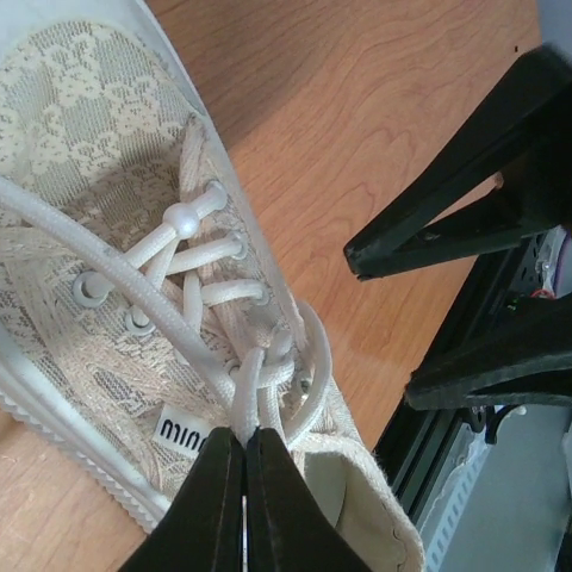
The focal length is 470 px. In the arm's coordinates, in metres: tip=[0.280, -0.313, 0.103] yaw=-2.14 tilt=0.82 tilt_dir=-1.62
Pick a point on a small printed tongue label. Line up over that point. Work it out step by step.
Small printed tongue label: pixel (181, 431)
Spot straight below the gripper: (144, 410)
Offset right in the image ≈ 0.009 m
Offset up in the image ≈ -0.006 m
Image right, in the arm's axes = (cos(yaw), sin(yaw)) = (cos(-2.14), sin(-2.14)) = (-0.539, -0.842)
Image up, in the arm's axes = (-sin(yaw), cos(yaw)) = (0.842, -0.539)
Move = offset right × image right + offset up × image up = 0.009 × (-0.539, -0.842) + (-0.006) × (0.842, -0.539) = (-0.010, -0.004) m
Target = tip + move = (0.280, -0.313) + (-0.010, -0.004) = (0.270, -0.317) m
Length of the move = √((-0.010)² + (-0.004)²) = 0.011 m
Lined up before the move (within 0.02 m)? 0.011 < 0.02, so yes
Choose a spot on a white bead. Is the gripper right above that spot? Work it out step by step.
White bead: pixel (181, 217)
Spot straight below the gripper: (144, 410)
Offset right in the image ≈ 0.009 m
Offset up in the image ≈ 0.051 m
Image right, in the arm's axes = (cos(yaw), sin(yaw)) = (cos(-2.14), sin(-2.14)) = (-0.539, -0.842)
Image up, in the arm's axes = (-sin(yaw), cos(yaw)) = (0.842, -0.539)
Move = offset right × image right + offset up × image up = 0.009 × (-0.539, -0.842) + 0.051 × (0.842, -0.539) = (0.038, -0.035) m
Target = tip + move = (0.280, -0.313) + (0.038, -0.035) = (0.318, -0.348) m
Length of the move = √(0.038² + (-0.035)²) = 0.052 m
Lined up (within 0.02 m)? 0.052 ≥ 0.02, so no
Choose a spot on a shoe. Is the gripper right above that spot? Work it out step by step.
Shoe: pixel (62, 231)
Spot straight below the gripper: (144, 410)
Offset right in the image ≈ -0.027 m
Offset up in the image ≈ 0.046 m
Image right, in the arm's axes = (cos(yaw), sin(yaw)) = (cos(-2.14), sin(-2.14)) = (-0.539, -0.842)
Image up, in the arm's axes = (-sin(yaw), cos(yaw)) = (0.842, -0.539)
Move = offset right × image right + offset up × image up = -0.027 × (-0.539, -0.842) + 0.046 × (0.842, -0.539) = (0.053, -0.002) m
Target = tip + move = (0.280, -0.313) + (0.053, -0.002) = (0.333, -0.315) m
Length of the move = √(0.053² + (-0.002)²) = 0.053 m
Lined up (within 0.02 m)? 0.053 ≥ 0.02, so no
